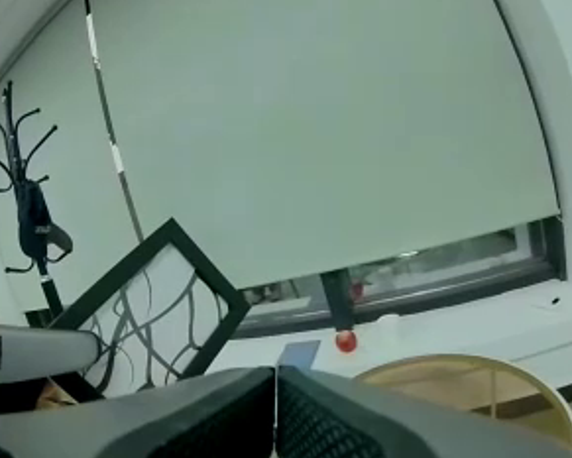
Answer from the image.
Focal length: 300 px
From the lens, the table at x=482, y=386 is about 66 cm away.
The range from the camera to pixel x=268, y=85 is 104 cm.
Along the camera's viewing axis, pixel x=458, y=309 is 103 cm out.
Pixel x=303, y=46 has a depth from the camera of 98 cm.
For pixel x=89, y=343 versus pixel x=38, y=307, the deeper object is pixel x=38, y=307.
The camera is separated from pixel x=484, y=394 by 66 cm.
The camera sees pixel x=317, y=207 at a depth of 107 cm.
